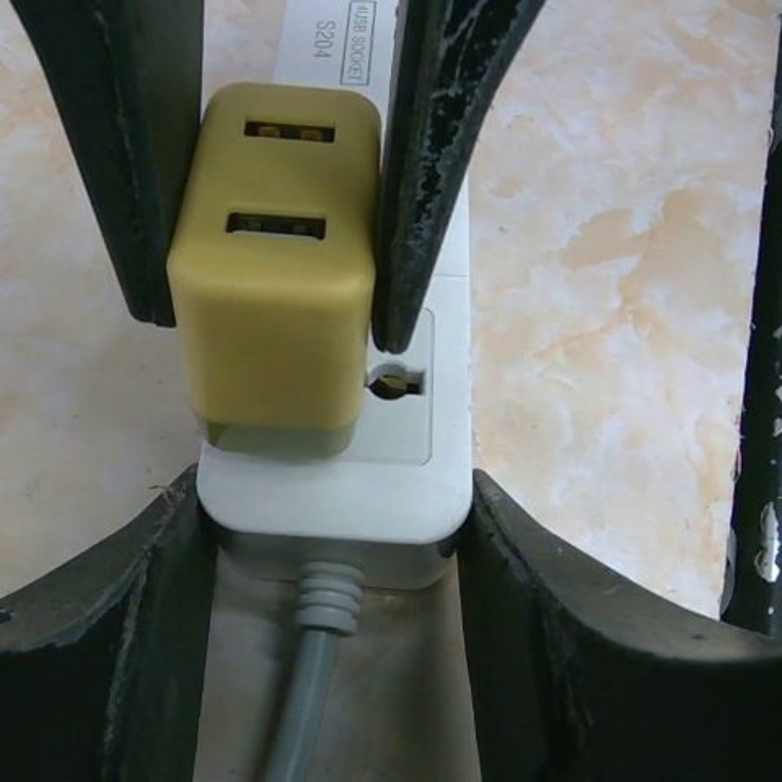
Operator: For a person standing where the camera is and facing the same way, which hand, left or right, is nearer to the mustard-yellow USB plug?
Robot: left
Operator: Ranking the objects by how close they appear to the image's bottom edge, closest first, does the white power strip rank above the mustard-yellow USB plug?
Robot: yes
